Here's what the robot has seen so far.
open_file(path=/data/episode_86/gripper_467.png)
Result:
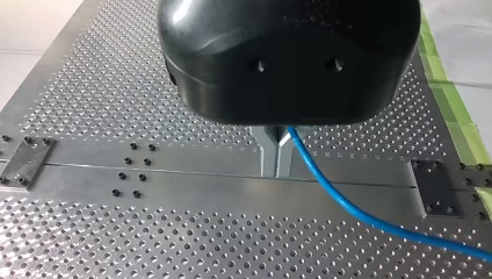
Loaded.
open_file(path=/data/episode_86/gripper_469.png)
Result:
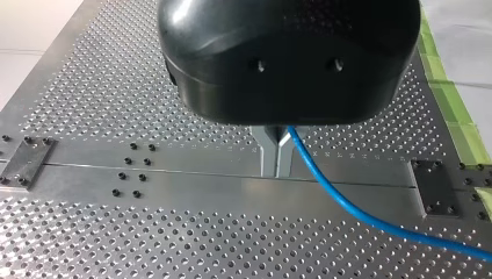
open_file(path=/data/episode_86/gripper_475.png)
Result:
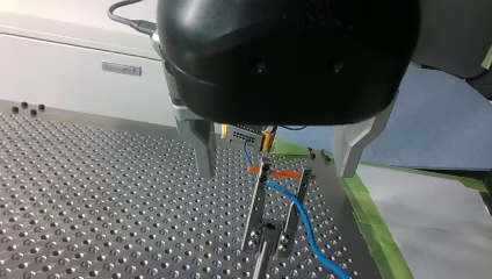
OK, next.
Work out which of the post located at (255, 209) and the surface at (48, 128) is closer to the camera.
the post located at (255, 209)
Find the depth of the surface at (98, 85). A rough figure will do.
around 109 cm
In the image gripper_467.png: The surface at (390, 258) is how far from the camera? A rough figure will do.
around 46 cm
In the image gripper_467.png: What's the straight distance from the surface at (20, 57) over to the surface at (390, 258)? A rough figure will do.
around 81 cm
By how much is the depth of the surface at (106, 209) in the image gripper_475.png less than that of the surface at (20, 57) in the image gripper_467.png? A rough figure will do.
34 cm
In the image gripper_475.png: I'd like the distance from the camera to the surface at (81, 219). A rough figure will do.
around 38 cm
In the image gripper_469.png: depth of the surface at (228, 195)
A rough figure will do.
around 52 cm
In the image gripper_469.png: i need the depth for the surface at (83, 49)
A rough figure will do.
around 75 cm
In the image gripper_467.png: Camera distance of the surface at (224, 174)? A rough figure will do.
around 54 cm
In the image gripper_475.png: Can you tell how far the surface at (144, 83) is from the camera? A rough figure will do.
around 108 cm
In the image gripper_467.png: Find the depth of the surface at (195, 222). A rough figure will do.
around 49 cm
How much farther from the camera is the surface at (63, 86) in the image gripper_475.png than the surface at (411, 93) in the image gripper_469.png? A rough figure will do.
40 cm
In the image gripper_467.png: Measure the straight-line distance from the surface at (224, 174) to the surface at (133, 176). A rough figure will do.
around 14 cm
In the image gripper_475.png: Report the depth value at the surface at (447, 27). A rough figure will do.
around 103 cm
